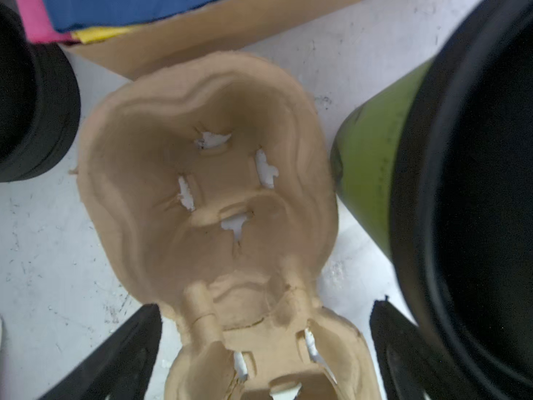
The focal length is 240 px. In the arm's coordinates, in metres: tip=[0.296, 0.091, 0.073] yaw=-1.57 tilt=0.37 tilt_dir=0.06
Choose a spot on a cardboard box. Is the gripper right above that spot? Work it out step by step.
Cardboard box: at (242, 19)
Spot straight below the gripper: (267, 252)
Error right in the image ~ -0.011 m
Error up in the image ~ 0.113 m
Image right, in the arm's axes = (cos(yaw), sin(yaw)) = (cos(-1.57), sin(-1.57)) = (0.001, -1.000)
Image up, in the arm's axes = (-sin(yaw), cos(yaw)) = (1.000, 0.001)
Move = error right * image right + error up * image up = -0.011 * (0.001, -1.000) + 0.113 * (1.000, 0.001) = (0.113, 0.011) m
Target = tip + move = (0.296, 0.091) + (0.113, 0.011) = (0.409, 0.102) m
Length of the move = sqrt(0.113**2 + 0.011**2) = 0.114 m
Lined up (within 0.02 m)? 0.114 >= 0.02, so no
